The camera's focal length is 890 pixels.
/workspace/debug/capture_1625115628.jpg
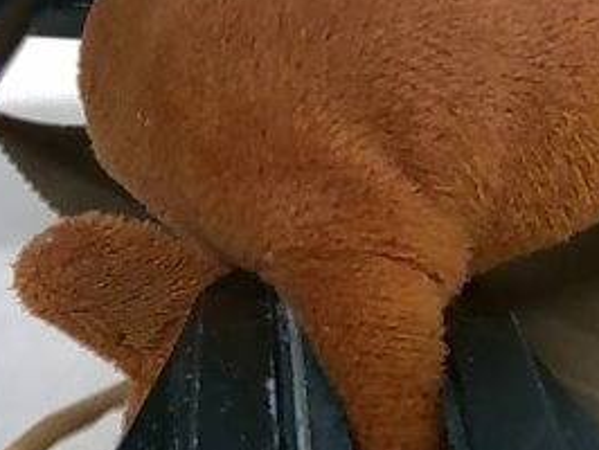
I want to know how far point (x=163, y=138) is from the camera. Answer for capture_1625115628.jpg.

3.2 in

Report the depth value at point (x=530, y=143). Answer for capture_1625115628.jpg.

3.1 in

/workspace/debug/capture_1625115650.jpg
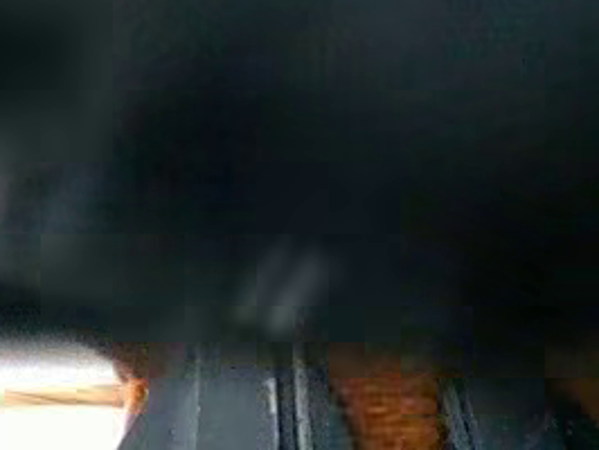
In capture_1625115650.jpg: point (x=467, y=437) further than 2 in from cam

yes

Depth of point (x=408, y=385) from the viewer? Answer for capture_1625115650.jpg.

2.8 in

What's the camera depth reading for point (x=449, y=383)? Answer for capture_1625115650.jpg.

2.7 in

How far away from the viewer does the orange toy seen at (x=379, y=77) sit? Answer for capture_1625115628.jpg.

3.0 in

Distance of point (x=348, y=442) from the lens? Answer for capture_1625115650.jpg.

2.7 in

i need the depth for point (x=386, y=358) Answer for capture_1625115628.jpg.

2.7 in

